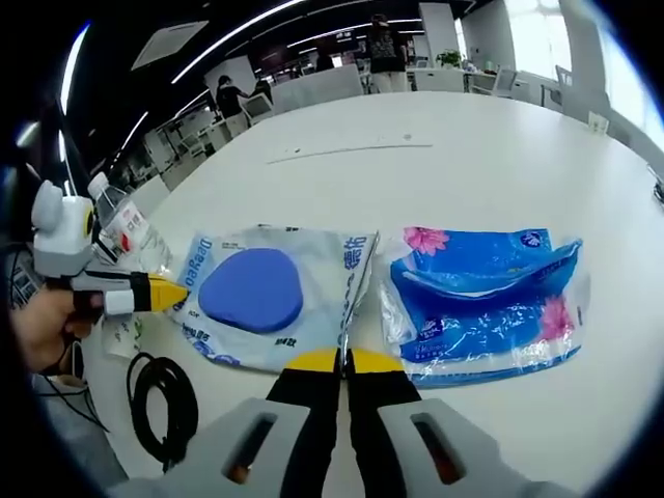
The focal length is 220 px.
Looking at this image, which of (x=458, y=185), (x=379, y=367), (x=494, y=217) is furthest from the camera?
(x=458, y=185)

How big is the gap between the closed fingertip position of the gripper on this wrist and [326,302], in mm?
34

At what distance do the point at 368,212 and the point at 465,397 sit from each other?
6.80 inches

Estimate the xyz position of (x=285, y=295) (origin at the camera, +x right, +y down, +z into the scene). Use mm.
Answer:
(-40, 30, 149)

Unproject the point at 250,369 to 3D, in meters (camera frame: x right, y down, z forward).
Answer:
(-0.064, 0.082, 0.128)

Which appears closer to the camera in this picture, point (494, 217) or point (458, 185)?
point (494, 217)

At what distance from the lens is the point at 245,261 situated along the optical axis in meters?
0.181

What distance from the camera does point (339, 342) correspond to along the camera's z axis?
11.9cm

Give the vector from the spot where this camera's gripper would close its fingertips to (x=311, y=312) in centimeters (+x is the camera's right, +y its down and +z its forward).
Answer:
(-3.1, -1.6, 1.1)

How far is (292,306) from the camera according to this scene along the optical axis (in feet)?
0.466

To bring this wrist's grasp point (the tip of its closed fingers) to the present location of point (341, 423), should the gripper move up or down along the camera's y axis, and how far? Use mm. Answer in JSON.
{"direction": "down", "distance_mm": 40}

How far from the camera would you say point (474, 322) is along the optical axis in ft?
0.345

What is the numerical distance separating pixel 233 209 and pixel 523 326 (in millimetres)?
349

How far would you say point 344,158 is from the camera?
301 millimetres

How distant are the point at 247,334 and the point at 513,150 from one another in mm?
406

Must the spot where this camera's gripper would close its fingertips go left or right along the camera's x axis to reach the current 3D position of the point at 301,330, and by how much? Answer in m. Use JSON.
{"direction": "left", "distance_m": 0.037}

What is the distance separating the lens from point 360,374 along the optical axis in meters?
0.084

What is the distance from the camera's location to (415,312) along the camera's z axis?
0.115 metres

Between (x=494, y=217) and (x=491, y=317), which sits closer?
(x=491, y=317)

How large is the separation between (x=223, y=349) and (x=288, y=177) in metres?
0.248

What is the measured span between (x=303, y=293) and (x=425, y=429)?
0.386 feet

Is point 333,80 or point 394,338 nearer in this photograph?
point 394,338

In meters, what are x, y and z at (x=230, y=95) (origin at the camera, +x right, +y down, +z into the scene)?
(-1.663, -2.351, 2.329)

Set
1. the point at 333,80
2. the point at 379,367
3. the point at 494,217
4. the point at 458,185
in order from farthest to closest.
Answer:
1. the point at 333,80
2. the point at 458,185
3. the point at 494,217
4. the point at 379,367

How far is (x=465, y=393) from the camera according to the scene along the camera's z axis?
8.8cm

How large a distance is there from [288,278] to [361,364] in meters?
0.088

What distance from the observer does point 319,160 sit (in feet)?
1.048
